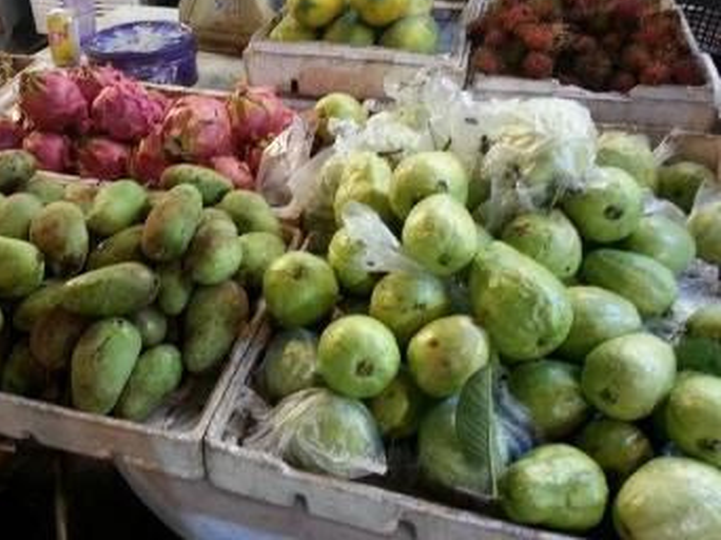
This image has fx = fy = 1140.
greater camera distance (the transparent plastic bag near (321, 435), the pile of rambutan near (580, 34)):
The pile of rambutan.
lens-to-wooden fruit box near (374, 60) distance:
2.0 m.
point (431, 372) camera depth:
1.4 m.
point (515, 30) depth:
2.0 m.
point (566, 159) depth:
1.5 m.
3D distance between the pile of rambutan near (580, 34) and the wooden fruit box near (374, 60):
0.4 m.
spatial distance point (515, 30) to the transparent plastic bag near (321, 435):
0.9 m.
